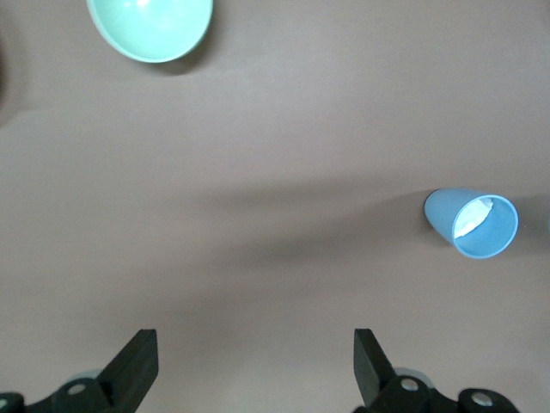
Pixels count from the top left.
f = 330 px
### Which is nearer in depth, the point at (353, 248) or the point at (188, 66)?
point at (188, 66)

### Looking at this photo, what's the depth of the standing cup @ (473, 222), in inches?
18.1

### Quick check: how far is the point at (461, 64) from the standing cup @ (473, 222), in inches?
8.3

